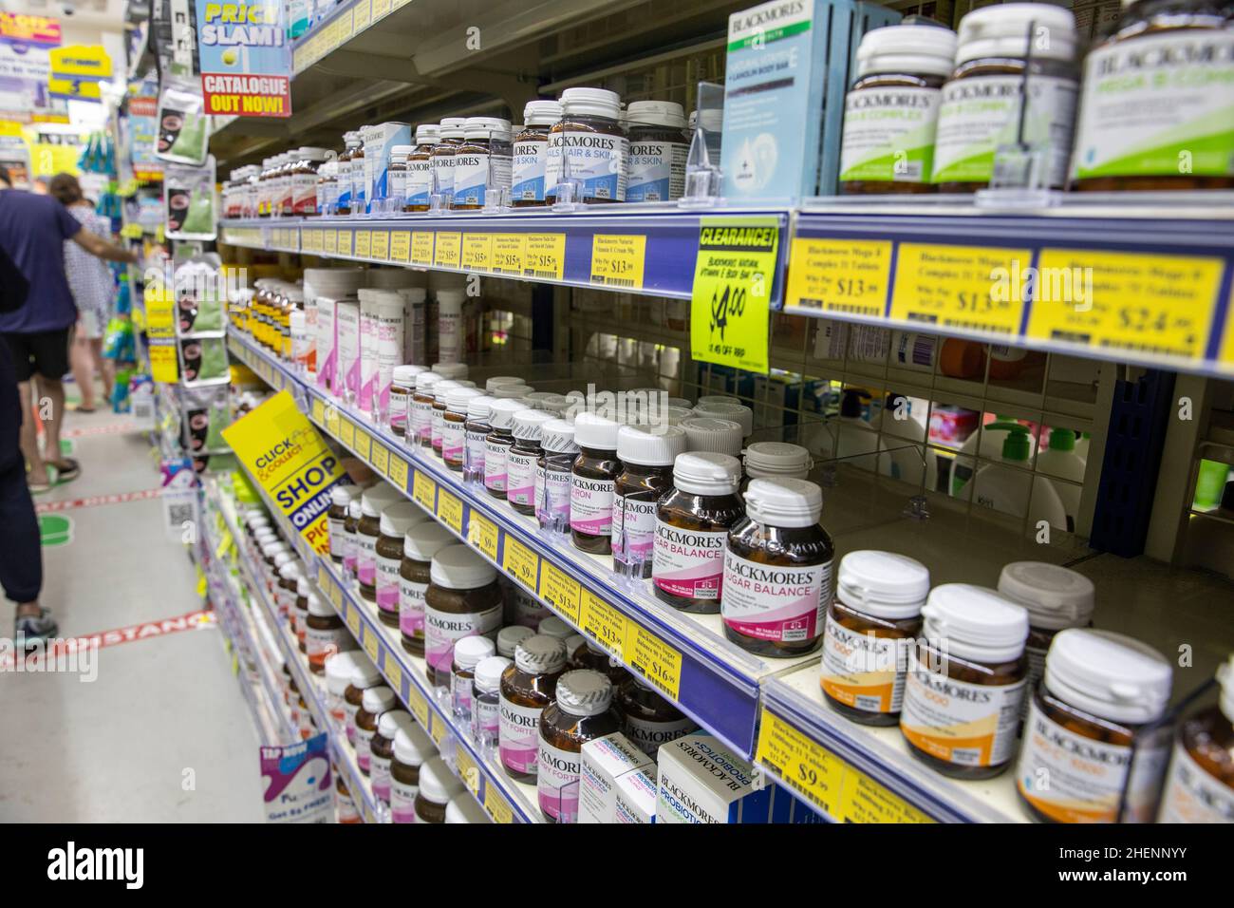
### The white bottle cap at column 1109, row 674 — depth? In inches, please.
17.8 in

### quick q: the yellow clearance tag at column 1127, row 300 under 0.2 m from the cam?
no

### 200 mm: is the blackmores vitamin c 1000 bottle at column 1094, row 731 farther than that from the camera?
yes

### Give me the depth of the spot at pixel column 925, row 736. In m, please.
0.519 m

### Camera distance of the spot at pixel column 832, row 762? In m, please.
0.561 m

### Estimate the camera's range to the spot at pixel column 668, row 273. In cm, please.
64.6 cm

